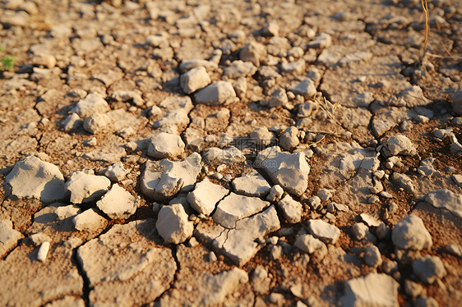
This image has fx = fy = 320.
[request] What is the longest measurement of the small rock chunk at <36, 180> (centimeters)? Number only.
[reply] 6
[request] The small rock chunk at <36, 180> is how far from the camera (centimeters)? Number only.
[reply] 33
